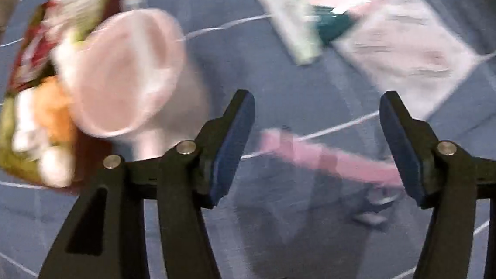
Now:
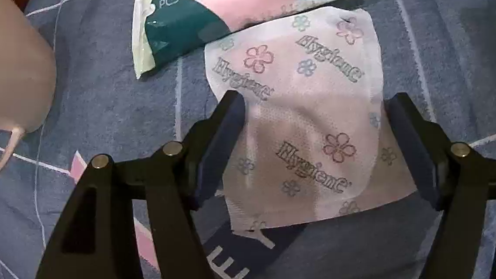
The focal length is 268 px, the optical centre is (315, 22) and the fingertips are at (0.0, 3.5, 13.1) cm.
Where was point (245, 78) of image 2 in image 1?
[375, 46]
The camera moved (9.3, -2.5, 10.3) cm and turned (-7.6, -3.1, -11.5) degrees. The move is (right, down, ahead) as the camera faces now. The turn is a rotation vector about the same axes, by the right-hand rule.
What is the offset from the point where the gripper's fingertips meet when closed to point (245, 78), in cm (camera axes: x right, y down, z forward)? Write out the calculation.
Same point in image 1: (375, 46)
Lens distortion: small
With the camera's turn undone = (375, 46) rotated by (7.6, 3.1, 11.5) degrees = (387, 24)
Disparity in x = 387 - 245 = 142 px
Pixels from centre = 387 - 315 = 72 px
Depth = (focal length * move right - pixels from centre * move ahead) / disparity = (268 * 9.3 - 72 * 10.3) / 142 = (2492.4 - 741.6) / 142 = 1750.8 / 142 = 12.3 cm
Right of the camera ≈ -3.4 cm
Down from the camera ≈ 2.7 cm
From the fingertips = (right, down, depth) - fingertips = (-3.4, 2.7, 12.3) - (0.0, 3.5, 13.1) = (-3.4, -0.8, -0.8) cm
Would closing now pinch that exact spot? maybe
